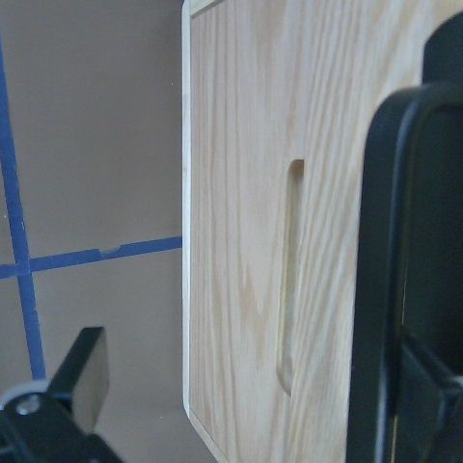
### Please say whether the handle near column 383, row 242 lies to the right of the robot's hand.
yes

